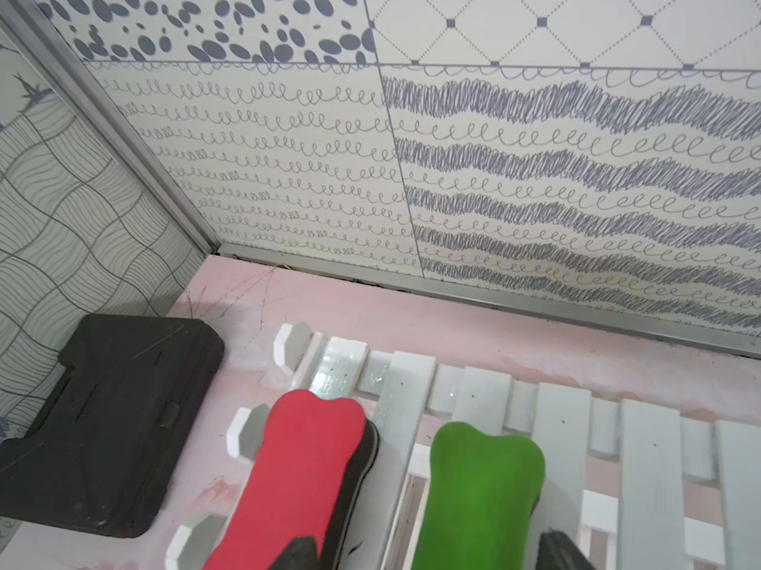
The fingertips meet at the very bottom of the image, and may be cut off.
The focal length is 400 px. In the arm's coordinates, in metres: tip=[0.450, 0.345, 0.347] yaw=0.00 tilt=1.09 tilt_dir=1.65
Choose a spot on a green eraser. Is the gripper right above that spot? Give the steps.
Green eraser: at (469, 535)
Spot straight below the gripper: (428, 559)
Offset right in the image ≈ 0.010 m
Offset up in the image ≈ 0.005 m
Image right, in the arm's axes = (cos(yaw), sin(yaw)) = (cos(0.00), sin(0.00)) = (1.000, 0.000)
Image up, in the arm's axes = (-sin(yaw), cos(yaw)) = (0.000, 1.000)
Move = offset right * image right + offset up * image up = 0.010 * (1.000, 0.000) + 0.005 * (0.000, 1.000) = (0.010, 0.005) m
New position = tip + move = (0.450, 0.345) + (0.010, 0.005) = (0.460, 0.350) m
Length of the move = sqrt(0.010^2 + 0.005^2) = 0.011 m
Lined up (within 0.02 m)? 0.011 < 0.02, so yes
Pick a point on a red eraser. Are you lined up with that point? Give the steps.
Red eraser: at (291, 498)
Spot straight below the gripper: (428, 559)
Offset right in the image ≈ -0.047 m
Offset up in the image ≈ 0.018 m
Image right, in the arm's axes = (cos(yaw), sin(yaw)) = (cos(0.00), sin(0.00)) = (1.000, 0.000)
Image up, in the arm's axes = (-sin(yaw), cos(yaw)) = (0.000, 1.000)
Move = offset right * image right + offset up * image up = -0.047 * (1.000, 0.000) + 0.018 * (0.000, 1.000) = (-0.047, 0.018) m
New position = tip + move = (0.450, 0.345) + (-0.047, 0.018) = (0.403, 0.363) m
Length of the move = sqrt((-0.047)^2 + 0.018^2) = 0.050 m
Lined up (within 0.02 m)? 0.050 >= 0.02, so no
